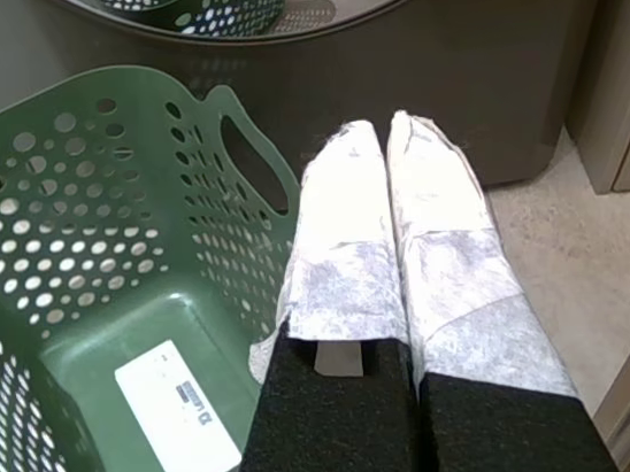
Q: How far is the spot at pixel (x=228, y=180) from where the picture was taken? Report lengths in millimetres. No need to be exact. Don't use digits.
A: Six hundred thirteen millimetres
Q: If I drew a straight line from the spot at pixel (x=136, y=265) to the spot at pixel (x=207, y=295), how long would it be? Report lengths in millimetres. No need to be exact. Don't use digits.
A: Eighty-two millimetres
Q: Depth of the spot at pixel (x=136, y=265) from the viewer? Report lengths in millimetres. No need to be exact. Don't use digits.
A: Eight hundred three millimetres
Q: Would you say the spot at pixel (x=79, y=419) lies more than 400 millimetres from where the camera is? Return a boolean.
A: True
Q: What is the depth value of the spot at pixel (x=207, y=295)? Report lengths in millimetres. No need to be exact. Don't use digits.
A: Eight hundred eighteen millimetres
Q: Distance, the spot at pixel (x=614, y=369) to the spot at pixel (x=611, y=349)? Report lengths in millimetres. No need to be exact. Don't use digits.
A: Twenty-two millimetres
Q: need distance the spot at pixel (x=90, y=263) to the spot at pixel (x=228, y=180)
Report lengths in millimetres. No need to be exact. Don't use digits.
A: Two hundred thirty-four millimetres
